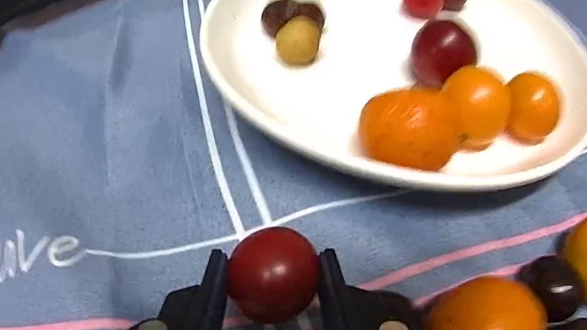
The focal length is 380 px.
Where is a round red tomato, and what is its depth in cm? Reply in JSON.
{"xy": [273, 282], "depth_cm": 11.0}
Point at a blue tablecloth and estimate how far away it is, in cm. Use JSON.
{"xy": [99, 118], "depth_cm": 20.9}
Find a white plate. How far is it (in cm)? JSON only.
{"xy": [333, 118], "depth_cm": 19.5}
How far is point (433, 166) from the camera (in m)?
0.14
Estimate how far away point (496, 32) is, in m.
0.24
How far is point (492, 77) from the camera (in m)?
0.15
